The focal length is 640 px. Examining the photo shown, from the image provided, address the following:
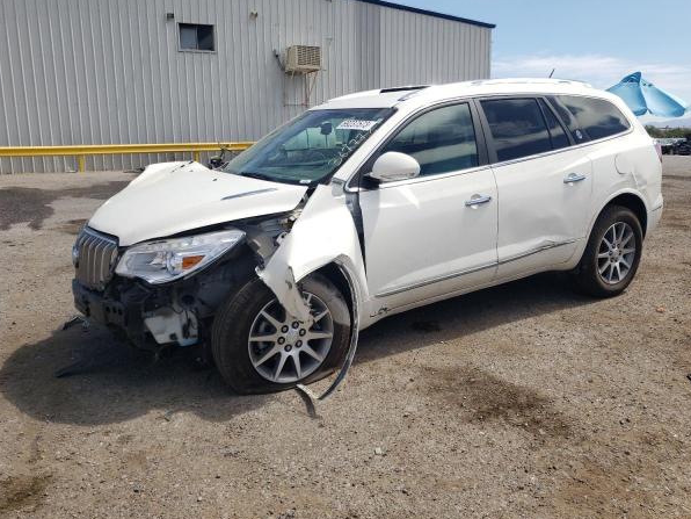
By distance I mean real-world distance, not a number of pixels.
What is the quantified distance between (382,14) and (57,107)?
33.0 ft

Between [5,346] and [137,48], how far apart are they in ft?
46.8

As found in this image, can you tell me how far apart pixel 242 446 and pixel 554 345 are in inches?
94.7

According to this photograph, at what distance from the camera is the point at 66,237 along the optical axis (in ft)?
27.0

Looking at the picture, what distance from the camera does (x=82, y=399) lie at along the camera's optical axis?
381cm

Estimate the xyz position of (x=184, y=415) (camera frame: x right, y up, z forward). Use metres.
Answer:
(-0.91, -0.88, 3.62)

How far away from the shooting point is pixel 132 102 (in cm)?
1736

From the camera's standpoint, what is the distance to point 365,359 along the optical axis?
4367 mm

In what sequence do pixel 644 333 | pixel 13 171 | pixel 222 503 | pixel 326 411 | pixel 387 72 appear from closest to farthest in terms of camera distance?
pixel 222 503 → pixel 326 411 → pixel 644 333 → pixel 13 171 → pixel 387 72

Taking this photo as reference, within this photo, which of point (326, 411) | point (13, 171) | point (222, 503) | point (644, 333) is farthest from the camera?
point (13, 171)

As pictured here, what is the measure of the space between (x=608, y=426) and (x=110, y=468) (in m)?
2.57

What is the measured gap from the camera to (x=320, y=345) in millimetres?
3970

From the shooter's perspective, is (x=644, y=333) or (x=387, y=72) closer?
(x=644, y=333)

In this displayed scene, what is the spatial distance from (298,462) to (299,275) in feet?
3.24

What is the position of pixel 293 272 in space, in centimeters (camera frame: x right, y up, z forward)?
(-28, -7, 350)

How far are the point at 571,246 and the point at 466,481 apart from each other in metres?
2.71

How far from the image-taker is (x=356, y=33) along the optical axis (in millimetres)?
19953

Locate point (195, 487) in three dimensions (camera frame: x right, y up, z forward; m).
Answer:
(-0.69, -1.05, 2.96)

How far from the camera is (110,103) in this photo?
674 inches

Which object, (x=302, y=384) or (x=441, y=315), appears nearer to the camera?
(x=302, y=384)

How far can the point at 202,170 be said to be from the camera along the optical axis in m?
4.96

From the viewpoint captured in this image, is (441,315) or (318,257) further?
(441,315)

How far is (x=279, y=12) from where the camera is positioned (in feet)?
61.3
